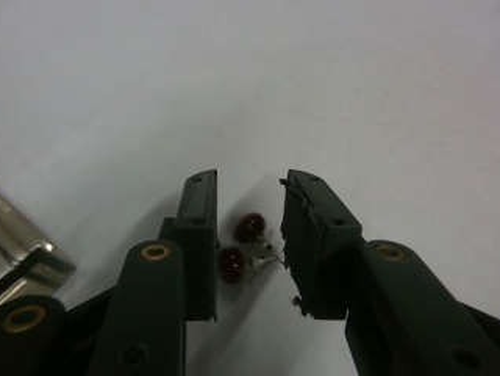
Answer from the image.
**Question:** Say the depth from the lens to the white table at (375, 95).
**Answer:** About 15.3 cm.

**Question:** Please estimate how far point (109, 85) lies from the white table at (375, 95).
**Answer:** It's about 11.3 cm.

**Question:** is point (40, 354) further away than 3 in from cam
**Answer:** no

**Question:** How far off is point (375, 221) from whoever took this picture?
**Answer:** Maybe 12.9 cm.

